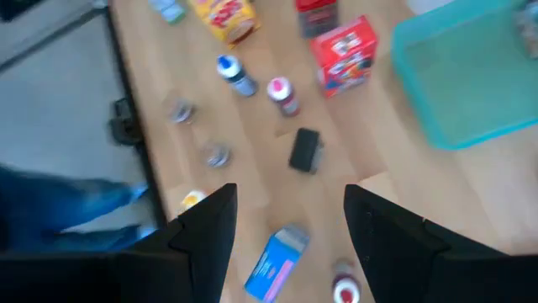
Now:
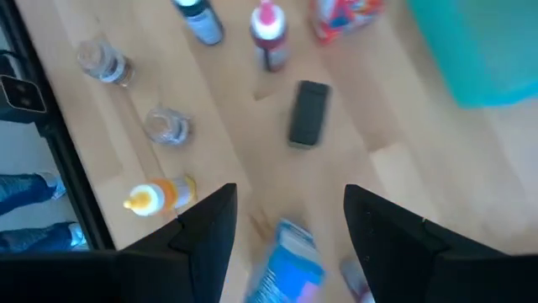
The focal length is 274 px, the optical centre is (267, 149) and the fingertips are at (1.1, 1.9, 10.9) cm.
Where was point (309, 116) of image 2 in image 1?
[303, 152]
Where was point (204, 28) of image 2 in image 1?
[242, 87]
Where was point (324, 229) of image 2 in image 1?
[322, 234]
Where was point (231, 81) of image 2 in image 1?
[260, 122]
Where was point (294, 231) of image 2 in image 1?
[290, 231]
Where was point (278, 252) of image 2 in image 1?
[271, 241]
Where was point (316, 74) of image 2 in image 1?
[321, 119]
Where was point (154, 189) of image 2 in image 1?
[200, 195]
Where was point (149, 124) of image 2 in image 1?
[202, 150]
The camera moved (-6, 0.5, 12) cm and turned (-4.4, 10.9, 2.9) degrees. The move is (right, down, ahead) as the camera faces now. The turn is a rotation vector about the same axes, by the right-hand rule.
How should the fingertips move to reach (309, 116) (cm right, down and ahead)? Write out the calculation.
Match in image 1: (303, 152)
Lens distortion: small
Without the rotation = (303, 152) rotated by (4.4, -10.9, -2.9) degrees = (250, 130)
Parallax in x = 250 - 309 = -59 px
Pixels from centre = 250 - 267 = -17 px
Depth = (focal length * move right - pixels from centre * move ahead) / parallax = (274 * (-6) - (-17) * 12) / (-59) = (-1644 - (-204)) / (-59) = -1440 / (-59) = 24.4 cm
Right of the camera = (x - centre x) * depth / focal length = (309 - 267) * 24.4 / 274 = 3.7 cm
Down from the camera = (y - centre y) * depth / focal length = (116 - 149) * 24.4 / 274 = -2.9 cm
Offset = (right, down, depth) - fingertips = (3.7, -2.9, 24.4) - (1.1, 1.9, 10.9) = (2.6, -4.8, 13.5) cm
If I closed now, would that point be between the fingertips? no
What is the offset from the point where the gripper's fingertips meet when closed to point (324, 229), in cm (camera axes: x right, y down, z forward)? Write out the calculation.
Match in image 1: (322, 234)
Lens distortion: small
Without the rotation = (322, 234) rotated by (4.4, -10.9, -2.9) degrees = (272, 208)
Parallax in x = 272 - 324 = -52 px
Pixels from centre = 272 - 267 = 5 px
Depth = (focal length * move right - pixels from centre * move ahead) / parallax = (274 * (-6) - 5 * 12) / (-52) = (-1644 - 60) / (-52) = -1704 / (-52) = 32.8 cm
Right of the camera = (x - centre x) * depth / focal length = (324 - 267) * 32.8 / 274 = 6.8 cm
Down from the camera = (y - centre y) * depth / focal length = (229 - 149) * 32.8 / 274 = 9.6 cm
Offset = (right, down, depth) - fingertips = (6.8, 9.6, 32.8) - (1.1, 1.9, 10.9) = (5.7, 7.7, 21.9) cm
If I closed now, would that point be between the fingertips? no
